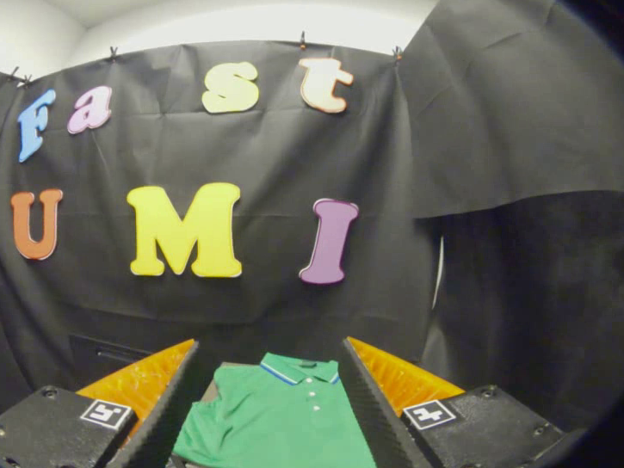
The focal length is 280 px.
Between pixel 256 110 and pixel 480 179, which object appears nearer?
pixel 480 179

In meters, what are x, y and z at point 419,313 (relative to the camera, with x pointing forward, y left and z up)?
(0.812, -0.353, -0.289)

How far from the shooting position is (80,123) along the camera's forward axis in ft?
2.184

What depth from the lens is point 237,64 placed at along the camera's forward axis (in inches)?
30.39

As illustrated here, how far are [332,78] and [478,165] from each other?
1.964ft

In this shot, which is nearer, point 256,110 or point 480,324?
point 480,324

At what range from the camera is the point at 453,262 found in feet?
2.519

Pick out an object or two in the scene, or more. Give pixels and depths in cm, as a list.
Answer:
- green polo shirt (276, 426): 28.9 cm

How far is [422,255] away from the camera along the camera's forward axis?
818 mm

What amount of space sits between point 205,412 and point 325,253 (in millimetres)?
605

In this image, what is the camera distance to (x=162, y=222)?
2.398 ft

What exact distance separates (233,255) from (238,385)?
0.455m

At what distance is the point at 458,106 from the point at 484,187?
26.7cm

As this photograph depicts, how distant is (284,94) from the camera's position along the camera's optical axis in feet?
2.613

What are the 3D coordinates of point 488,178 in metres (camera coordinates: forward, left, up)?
(0.513, -0.399, 0.139)

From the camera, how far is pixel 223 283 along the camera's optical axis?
0.776 metres

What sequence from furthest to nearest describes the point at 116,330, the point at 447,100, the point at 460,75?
the point at 116,330, the point at 447,100, the point at 460,75

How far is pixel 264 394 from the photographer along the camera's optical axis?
14.50 inches
